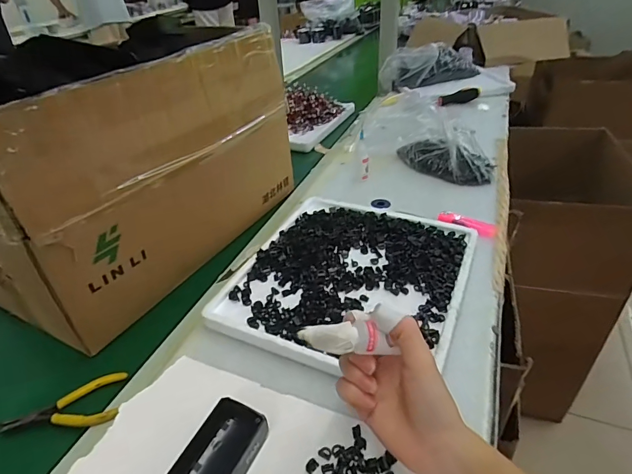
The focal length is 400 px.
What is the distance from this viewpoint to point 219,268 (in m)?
0.537

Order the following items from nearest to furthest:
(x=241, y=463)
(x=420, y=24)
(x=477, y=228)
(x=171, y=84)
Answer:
(x=241, y=463)
(x=171, y=84)
(x=477, y=228)
(x=420, y=24)

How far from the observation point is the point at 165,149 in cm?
43.6

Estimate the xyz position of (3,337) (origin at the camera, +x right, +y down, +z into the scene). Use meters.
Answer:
(-0.379, 0.122, 0.487)

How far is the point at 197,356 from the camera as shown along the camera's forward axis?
0.411 m

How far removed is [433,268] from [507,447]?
302 millimetres

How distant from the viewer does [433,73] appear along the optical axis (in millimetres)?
1078

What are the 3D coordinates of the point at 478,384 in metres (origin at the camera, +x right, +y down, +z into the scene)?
(0.150, 0.137, 0.371)

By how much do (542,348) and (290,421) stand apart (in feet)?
2.925

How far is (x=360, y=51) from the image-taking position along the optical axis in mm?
1921

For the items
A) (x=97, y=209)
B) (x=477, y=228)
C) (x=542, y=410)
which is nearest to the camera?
(x=97, y=209)

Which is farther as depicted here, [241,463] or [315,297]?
[315,297]

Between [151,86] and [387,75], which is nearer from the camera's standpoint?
[151,86]

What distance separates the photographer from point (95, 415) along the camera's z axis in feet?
1.229

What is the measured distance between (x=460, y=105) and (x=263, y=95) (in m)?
0.642

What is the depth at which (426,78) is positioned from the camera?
1074 mm

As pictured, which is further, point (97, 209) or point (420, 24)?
point (420, 24)

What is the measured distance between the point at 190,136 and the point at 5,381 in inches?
13.08

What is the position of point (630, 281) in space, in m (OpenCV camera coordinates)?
(0.624, 0.089, 0.796)

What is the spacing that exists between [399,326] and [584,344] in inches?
34.14

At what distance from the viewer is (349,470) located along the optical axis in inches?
12.22

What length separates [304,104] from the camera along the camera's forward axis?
3.087 ft

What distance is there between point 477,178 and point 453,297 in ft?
1.005
